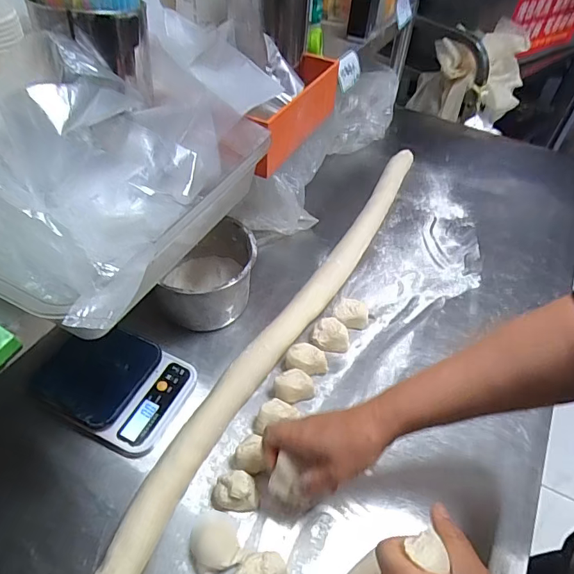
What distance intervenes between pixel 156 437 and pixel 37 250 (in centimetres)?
30.5

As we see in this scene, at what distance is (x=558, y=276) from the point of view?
0.776 meters

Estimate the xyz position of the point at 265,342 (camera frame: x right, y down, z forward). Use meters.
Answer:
(-0.030, 0.078, 0.622)

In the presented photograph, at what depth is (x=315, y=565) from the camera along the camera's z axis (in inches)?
18.78

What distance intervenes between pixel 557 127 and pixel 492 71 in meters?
1.087

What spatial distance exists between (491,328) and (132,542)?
22.21 inches

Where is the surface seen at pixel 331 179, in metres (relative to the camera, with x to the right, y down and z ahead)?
(0.101, -0.243, 1.005)

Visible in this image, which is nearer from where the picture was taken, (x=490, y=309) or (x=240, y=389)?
(x=240, y=389)

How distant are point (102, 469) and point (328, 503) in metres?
0.270

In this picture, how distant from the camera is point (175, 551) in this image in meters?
0.476

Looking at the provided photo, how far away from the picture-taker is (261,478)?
20.65 inches

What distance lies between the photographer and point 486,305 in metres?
0.721

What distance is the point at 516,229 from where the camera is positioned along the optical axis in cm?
85.1

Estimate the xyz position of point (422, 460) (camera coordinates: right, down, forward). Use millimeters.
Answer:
(167, 214, 546)

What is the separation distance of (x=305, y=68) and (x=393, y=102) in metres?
0.586

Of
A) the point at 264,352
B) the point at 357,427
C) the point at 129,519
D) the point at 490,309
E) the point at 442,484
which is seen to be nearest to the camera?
the point at 357,427

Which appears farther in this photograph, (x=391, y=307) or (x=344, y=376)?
(x=391, y=307)

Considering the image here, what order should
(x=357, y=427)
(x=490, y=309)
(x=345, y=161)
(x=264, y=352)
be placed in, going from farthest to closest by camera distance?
1. (x=345, y=161)
2. (x=490, y=309)
3. (x=264, y=352)
4. (x=357, y=427)

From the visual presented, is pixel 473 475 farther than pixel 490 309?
No

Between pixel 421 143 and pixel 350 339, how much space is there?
1.918ft

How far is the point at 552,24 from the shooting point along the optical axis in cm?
138.8

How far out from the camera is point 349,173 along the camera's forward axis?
3.332ft

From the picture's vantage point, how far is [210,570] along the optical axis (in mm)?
454
